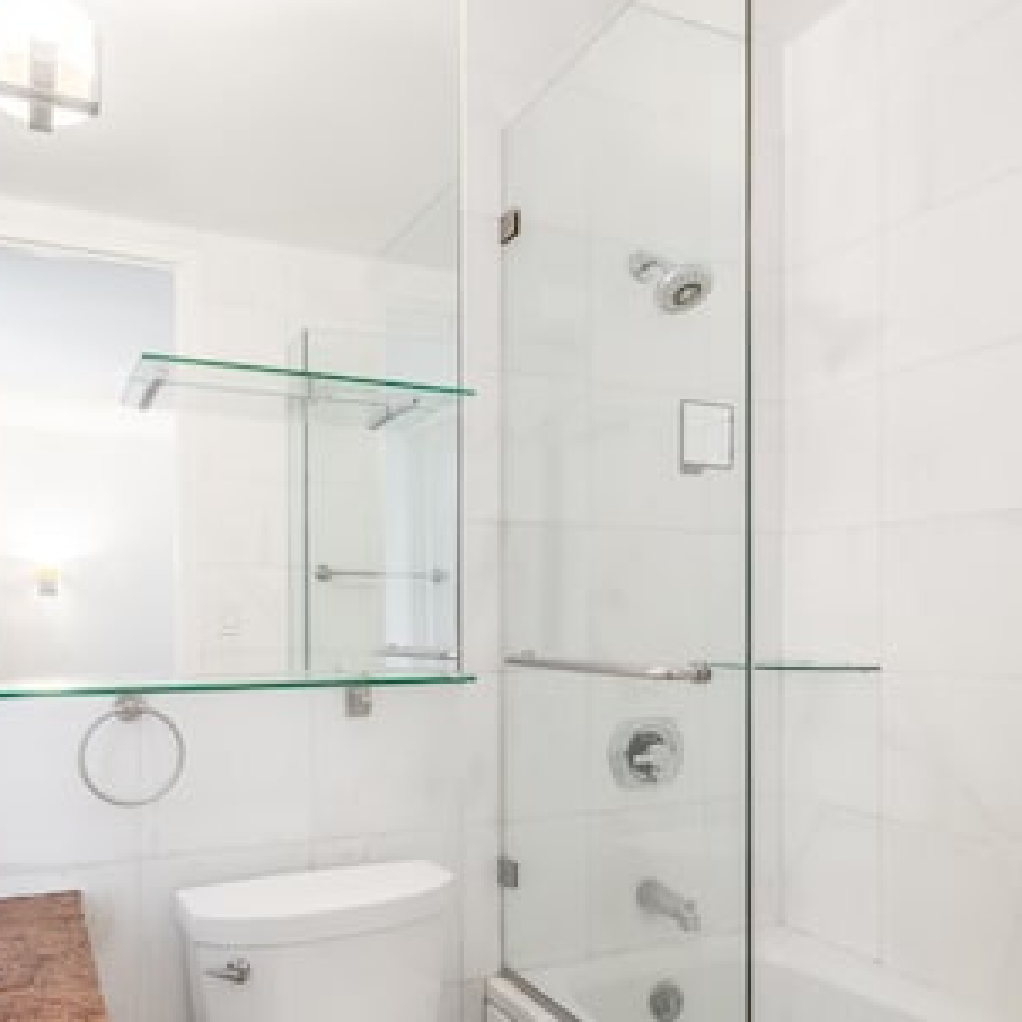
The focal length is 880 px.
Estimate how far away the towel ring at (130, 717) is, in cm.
132.1
